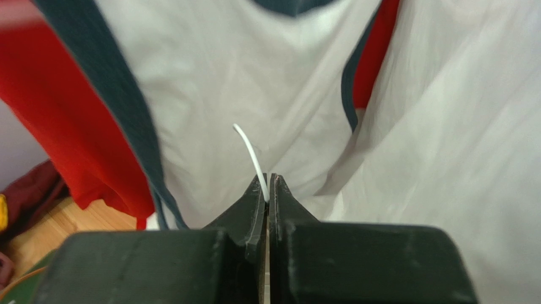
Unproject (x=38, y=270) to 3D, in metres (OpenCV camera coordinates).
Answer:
(-0.331, 0.174, 0.392)

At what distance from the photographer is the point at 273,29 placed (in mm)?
164

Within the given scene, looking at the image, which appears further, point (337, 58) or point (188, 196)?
point (337, 58)

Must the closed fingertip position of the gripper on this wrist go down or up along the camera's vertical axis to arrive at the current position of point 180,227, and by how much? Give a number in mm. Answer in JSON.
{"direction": "down", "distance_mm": 47}

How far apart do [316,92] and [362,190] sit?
0.361 ft

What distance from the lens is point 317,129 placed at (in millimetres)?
369

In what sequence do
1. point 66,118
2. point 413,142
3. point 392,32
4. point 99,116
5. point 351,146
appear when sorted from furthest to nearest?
point 351,146, point 392,32, point 99,116, point 66,118, point 413,142

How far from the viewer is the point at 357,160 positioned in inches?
14.09

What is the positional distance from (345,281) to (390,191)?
0.181 m

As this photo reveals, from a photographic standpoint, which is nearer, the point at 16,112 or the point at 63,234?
the point at 16,112

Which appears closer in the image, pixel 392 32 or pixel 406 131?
pixel 406 131

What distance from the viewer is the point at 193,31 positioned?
4.91 inches

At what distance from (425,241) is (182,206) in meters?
0.210

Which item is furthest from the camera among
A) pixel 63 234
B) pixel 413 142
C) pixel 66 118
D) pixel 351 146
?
pixel 63 234

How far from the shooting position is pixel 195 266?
32mm

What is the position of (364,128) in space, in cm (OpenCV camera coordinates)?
(13.1, -3.0, 36.8)

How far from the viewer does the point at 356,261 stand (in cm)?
3.2

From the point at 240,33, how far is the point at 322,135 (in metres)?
0.247

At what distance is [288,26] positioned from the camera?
6.81 inches

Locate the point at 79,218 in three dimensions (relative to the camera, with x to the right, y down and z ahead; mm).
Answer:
(-355, 128, 510)

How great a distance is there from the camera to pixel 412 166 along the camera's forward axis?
0.169m

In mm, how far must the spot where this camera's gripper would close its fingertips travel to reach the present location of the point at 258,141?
107

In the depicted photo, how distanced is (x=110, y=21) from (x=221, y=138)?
11.1cm

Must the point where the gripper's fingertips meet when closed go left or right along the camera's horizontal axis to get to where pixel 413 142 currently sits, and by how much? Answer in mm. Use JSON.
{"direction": "right", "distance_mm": 92}

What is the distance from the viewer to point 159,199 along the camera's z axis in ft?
0.659

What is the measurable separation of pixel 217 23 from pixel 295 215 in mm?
100

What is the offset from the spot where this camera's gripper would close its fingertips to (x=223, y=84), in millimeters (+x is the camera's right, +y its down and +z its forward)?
(-25, -57, 15)
